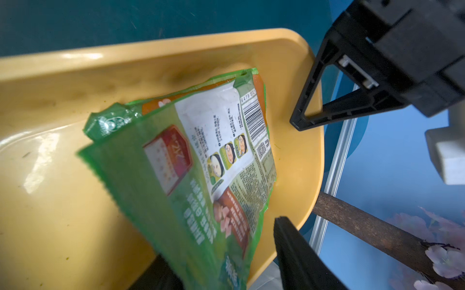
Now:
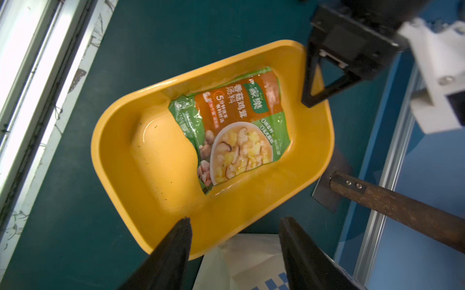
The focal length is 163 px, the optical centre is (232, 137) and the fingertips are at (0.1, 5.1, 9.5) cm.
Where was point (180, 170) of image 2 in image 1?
[89, 232]
